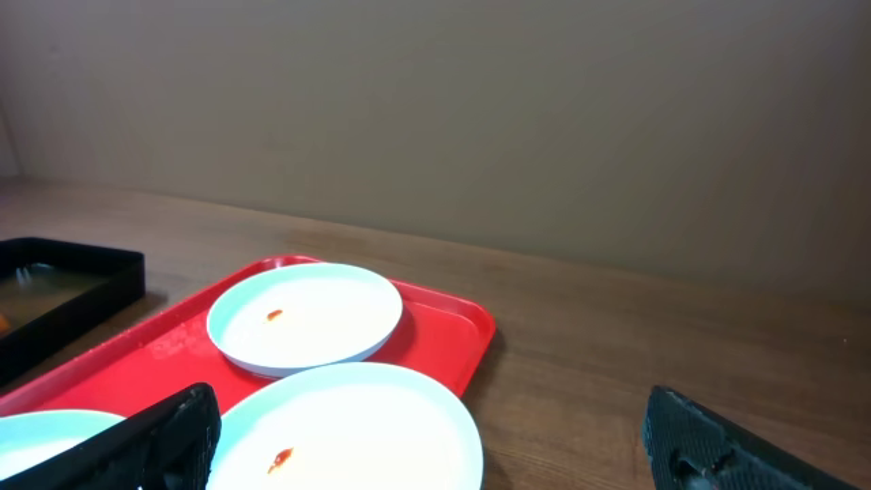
Fingertips: closer than 0.3 m to the red tray at column 161, row 355?

nope

Does the plate at column 309, row 315 appear on the left or right relative to the tool tip?

left

How far forward of the tool tip is the black tray at column 37, row 339, along the tool axis?

0.224 m

At what distance from the camera does the plate at column 309, row 315 appear?

0.448 m

In this picture, the black tray at column 37, row 339 is left of the gripper or right?

left

